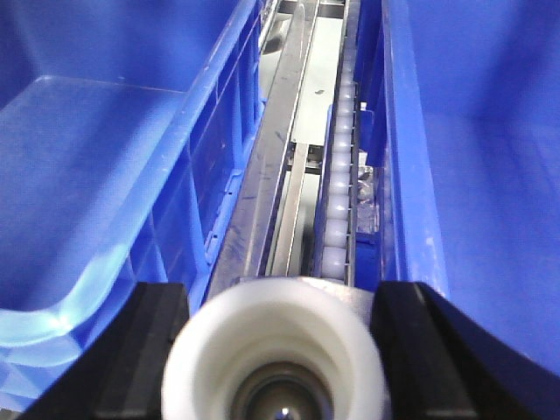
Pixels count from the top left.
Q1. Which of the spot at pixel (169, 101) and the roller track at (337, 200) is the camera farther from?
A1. the spot at pixel (169, 101)

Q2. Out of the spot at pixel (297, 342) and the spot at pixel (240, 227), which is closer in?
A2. the spot at pixel (297, 342)

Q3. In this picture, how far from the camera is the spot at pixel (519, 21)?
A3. about 43.6 cm

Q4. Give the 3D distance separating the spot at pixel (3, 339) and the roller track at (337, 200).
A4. about 35.6 cm

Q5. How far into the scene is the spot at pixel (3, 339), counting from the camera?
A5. about 14.9 cm

